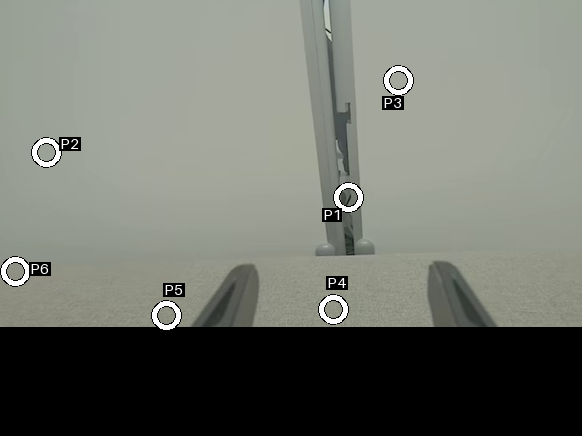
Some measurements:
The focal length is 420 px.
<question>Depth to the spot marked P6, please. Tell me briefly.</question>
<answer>The depth of the spot marked P6 is 60.4 cm.</answer>
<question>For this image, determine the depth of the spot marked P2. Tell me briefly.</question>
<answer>Looking through the camera, the spot marked P2 is about 84.2 cm away.</answer>
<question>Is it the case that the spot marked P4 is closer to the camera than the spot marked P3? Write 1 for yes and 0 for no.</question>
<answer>1</answer>
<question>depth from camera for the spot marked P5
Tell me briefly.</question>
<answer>The camera sees the spot marked P5 at a depth of 41.6 cm.</answer>
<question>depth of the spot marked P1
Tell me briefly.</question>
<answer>Relative to the camera, the spot marked P1 sits at a depth of 80.1 cm.</answer>
